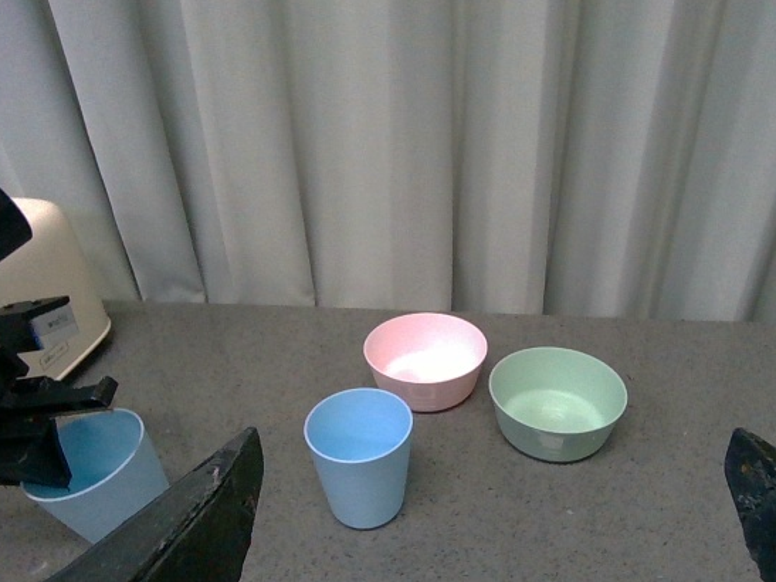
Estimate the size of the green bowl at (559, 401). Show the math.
Real size ≈ 11.7 cm
Edge pixels: (494, 404), (626, 404)
Size in pixels = 626 - 494 = 132 px
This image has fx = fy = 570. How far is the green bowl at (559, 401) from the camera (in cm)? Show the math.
Depth = focal length · real size / size in pixels = 570 · 11.7 / 132 = 50.5 cm
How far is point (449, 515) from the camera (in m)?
0.434
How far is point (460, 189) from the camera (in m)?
0.657
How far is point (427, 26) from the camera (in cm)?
54.0
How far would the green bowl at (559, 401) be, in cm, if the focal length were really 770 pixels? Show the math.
Depth = focal length · real size / size in pixels = 770 · 11.7 / 132 = 68.2 cm
